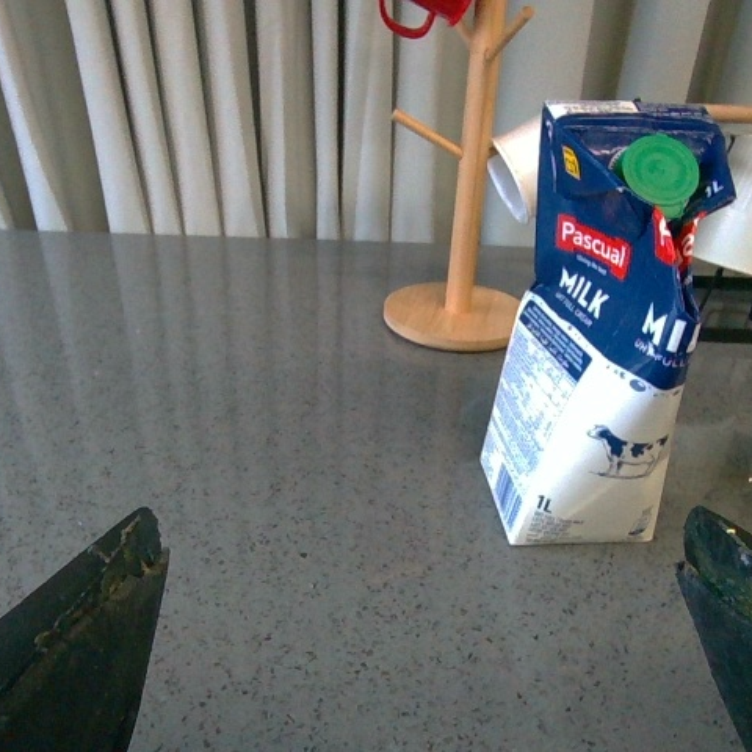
**Question:** How much is the width of the green cap located at (657, 165)? I need it in inches. A rough figure will do. Leave out the unit.
**Answer:** 1

**Question:** If you measured straight from the green cap located at (657, 165) to the wooden mug tree located at (455, 314) with a ruler, what would you get? I need it in inches. A rough figure will do. Leave out the unit.
**Answer:** 12

**Question:** The wooden mug tree located at (455, 314) — depth? I need it in inches. A rough figure will do. Leave out the unit.
**Answer:** 21

